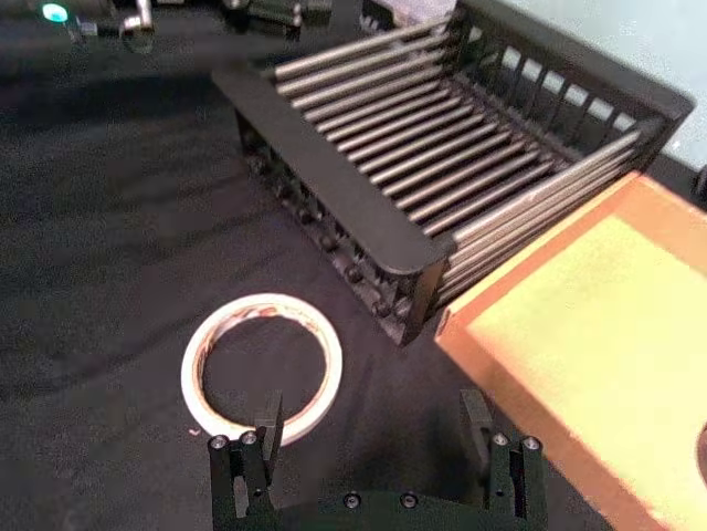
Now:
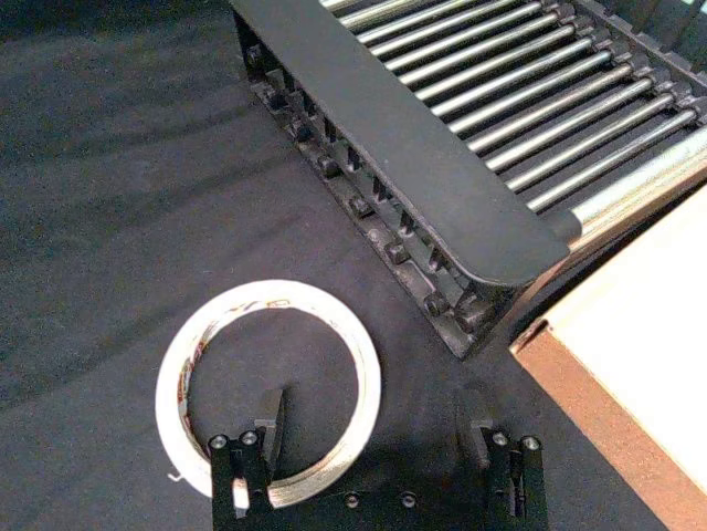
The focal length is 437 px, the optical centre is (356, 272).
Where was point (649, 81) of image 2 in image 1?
[535, 153]
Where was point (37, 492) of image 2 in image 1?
[93, 444]
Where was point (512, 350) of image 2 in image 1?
[436, 338]
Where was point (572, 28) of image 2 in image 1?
[482, 116]
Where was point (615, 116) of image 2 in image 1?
[514, 178]
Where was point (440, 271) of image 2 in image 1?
[382, 283]
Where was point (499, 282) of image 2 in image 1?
[403, 271]
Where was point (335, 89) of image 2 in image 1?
[307, 162]
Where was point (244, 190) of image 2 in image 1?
[241, 234]
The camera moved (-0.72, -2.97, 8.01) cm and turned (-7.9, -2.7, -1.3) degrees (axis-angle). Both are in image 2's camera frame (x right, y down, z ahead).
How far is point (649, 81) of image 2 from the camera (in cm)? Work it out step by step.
In image 1: (535, 153)
Lens distortion: small
With the camera's turn undone = (535, 153) rotated by (7.9, 2.7, 1.3) degrees = (573, 87)
Disparity in x = 573 - 649 = -76 px
Pixels from centre = 573 - 356 = 217 px
Depth = (focal length * move right - pixels from centre * move ahead) / disparity = (437 * (-0.72) - 217 * 8.01) / (-76) = (-314.64 - 1738.17) / (-76) = -2052.81 / (-76) = 27.0 cm
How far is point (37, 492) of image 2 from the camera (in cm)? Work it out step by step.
In image 1: (93, 444)
Lens distortion: small
With the camera's turn undone = (93, 444) rotated by (7.9, 2.7, 1.3) degrees = (127, 369)
Disparity in y = 369 - 492 = -123 px
Pixels from centre = 369 - 272 = 97 px
Depth = (focal length * move down - pixels from centre * move ahead) / disparity = (437 * (-2.97) - 97 * 8.01) / (-123) = (-1297.89 - 776.97) / (-123) = -2074.86 / (-123) = 16.9 cm
